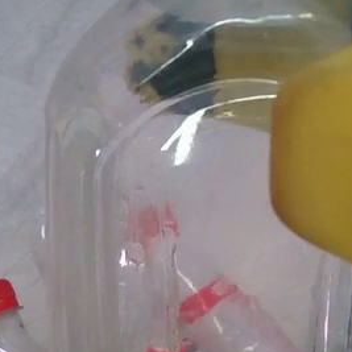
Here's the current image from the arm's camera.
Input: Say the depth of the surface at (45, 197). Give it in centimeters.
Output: 35.3
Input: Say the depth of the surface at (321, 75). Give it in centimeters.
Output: 4.3
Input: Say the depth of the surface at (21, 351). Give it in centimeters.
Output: 30.8
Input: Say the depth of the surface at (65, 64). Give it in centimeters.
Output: 40.0
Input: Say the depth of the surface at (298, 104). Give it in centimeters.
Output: 4.3
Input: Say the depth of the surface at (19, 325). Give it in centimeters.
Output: 31.4
